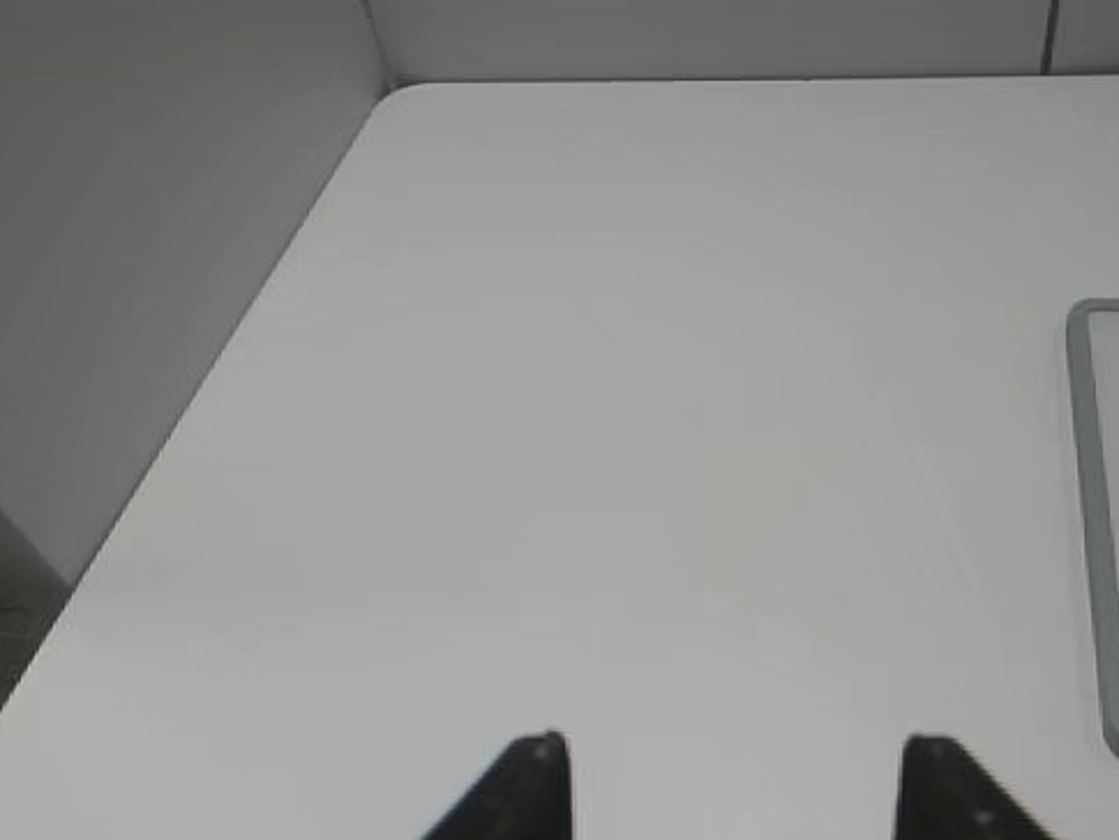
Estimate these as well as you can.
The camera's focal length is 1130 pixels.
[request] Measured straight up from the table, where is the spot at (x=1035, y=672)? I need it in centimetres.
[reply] ~0.0cm
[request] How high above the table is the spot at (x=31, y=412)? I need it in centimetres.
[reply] ~6.3cm
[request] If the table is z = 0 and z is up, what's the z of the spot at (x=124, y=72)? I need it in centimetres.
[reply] ~12.3cm
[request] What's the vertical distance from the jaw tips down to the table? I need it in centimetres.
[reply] ~22.3cm
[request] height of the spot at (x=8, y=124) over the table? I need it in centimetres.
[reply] ~14.1cm
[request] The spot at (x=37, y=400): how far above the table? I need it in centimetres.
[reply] ~6.3cm
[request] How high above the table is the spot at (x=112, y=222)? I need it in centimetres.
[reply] ~8.5cm
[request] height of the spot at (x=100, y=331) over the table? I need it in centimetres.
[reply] ~5.9cm
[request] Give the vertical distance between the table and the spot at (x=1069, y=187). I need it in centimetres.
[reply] ~0.0cm
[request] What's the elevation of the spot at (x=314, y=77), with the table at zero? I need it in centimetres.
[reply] ~4.6cm
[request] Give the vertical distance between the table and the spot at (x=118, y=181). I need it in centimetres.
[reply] ~9.4cm
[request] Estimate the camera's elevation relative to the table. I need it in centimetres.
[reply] ~33.4cm
